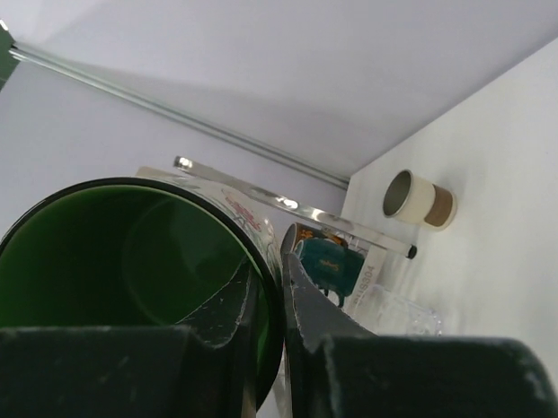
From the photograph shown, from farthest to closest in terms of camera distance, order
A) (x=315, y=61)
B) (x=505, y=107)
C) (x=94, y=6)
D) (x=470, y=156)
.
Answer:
(x=94, y=6), (x=315, y=61), (x=470, y=156), (x=505, y=107)

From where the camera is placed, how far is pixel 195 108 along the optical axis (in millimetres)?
914

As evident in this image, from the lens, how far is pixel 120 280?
0.16 m

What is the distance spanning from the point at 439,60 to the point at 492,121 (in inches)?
5.03

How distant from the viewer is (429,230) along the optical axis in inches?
21.66

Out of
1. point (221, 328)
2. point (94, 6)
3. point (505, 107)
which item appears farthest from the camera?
point (94, 6)

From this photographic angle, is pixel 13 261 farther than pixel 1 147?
No

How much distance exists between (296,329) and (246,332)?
0.01 m

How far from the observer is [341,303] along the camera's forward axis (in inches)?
23.41

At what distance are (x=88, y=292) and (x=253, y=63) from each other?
2.045ft

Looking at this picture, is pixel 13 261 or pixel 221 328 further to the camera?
pixel 13 261

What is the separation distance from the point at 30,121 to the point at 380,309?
0.94m

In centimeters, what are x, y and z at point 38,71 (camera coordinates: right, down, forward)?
(-62.7, -35.9, 91.4)

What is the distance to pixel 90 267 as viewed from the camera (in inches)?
5.86

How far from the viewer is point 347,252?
610 millimetres

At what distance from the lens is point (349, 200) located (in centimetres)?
93.9

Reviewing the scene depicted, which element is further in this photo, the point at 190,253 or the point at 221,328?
the point at 190,253

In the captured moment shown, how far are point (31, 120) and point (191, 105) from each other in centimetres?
40.4

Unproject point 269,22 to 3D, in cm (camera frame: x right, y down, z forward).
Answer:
(-1.6, -30.8, 58.0)

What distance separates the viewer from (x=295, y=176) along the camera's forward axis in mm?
1006

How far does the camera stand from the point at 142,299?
16.5 cm

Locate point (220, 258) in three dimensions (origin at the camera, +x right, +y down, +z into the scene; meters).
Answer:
(-0.027, 0.024, 0.166)

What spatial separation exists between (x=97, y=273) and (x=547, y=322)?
37.7 cm
